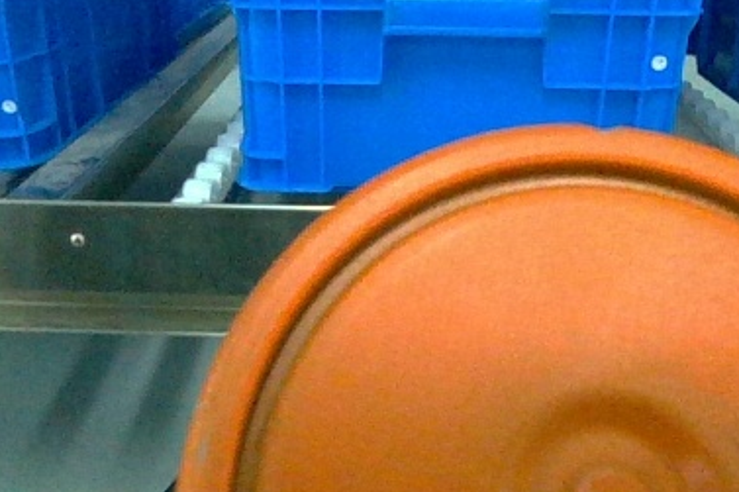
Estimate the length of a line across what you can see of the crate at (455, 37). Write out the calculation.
True span: about 29.5 cm
Edges: (240, 53), (690, 21)
Span in pixels = sqrt((690 - 240)^2 + (53 - 21)^2) = 451 px
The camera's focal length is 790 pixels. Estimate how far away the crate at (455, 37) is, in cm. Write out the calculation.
Distance from the camera = focal length * true span / span in pixels = 790 * 29.5 / 451 = 51.7 cm
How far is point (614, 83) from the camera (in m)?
0.523
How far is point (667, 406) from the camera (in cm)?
8.9
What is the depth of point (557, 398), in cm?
9.0
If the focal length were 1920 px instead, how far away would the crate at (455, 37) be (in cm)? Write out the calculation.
Distance from the camera = focal length * true span / span in pixels = 1920 * 29.5 / 451 = 125.6 cm
